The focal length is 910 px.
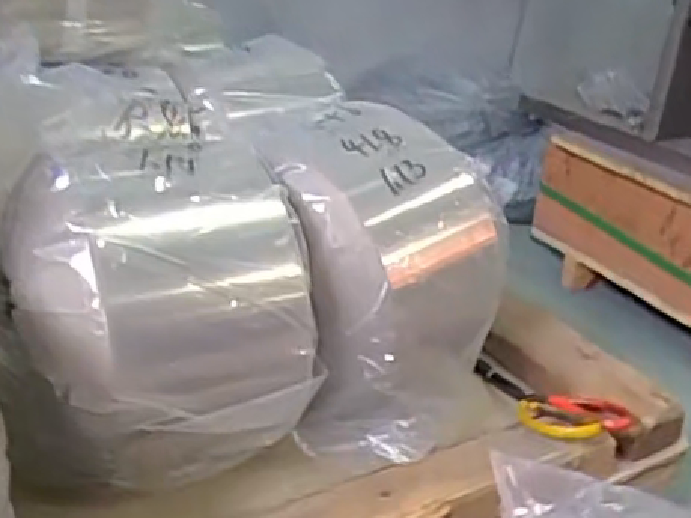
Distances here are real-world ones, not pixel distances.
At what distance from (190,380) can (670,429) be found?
0.417 metres

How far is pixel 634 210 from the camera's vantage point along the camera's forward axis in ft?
4.183

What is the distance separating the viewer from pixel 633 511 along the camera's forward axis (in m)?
0.592

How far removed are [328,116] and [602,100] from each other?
2.394 feet

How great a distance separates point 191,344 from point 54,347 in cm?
9.5

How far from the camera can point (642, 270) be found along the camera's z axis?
1264 millimetres

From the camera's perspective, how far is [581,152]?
134.0cm

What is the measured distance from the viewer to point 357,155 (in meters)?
0.740

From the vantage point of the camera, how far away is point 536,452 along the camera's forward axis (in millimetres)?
716

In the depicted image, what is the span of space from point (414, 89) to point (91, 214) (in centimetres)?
122.7

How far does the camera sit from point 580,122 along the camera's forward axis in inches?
53.02

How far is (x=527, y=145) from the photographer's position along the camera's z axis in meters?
1.636

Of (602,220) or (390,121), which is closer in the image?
(390,121)

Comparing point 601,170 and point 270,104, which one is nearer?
point 270,104

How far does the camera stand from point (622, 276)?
53.00 inches

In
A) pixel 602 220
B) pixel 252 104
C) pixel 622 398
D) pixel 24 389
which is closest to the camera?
pixel 24 389

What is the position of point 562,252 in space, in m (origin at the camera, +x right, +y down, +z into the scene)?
(0.345, -0.011, 1.432)

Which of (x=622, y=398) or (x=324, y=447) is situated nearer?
(x=324, y=447)

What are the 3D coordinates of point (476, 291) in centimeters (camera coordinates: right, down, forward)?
(11.5, 2.8, 79.5)

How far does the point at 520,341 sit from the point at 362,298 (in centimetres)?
27.7

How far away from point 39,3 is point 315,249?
39.4cm

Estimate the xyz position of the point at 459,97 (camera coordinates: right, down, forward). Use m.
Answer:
(0.227, -0.321, 1.794)

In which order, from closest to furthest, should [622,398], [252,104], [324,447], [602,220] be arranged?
[324,447]
[622,398]
[252,104]
[602,220]
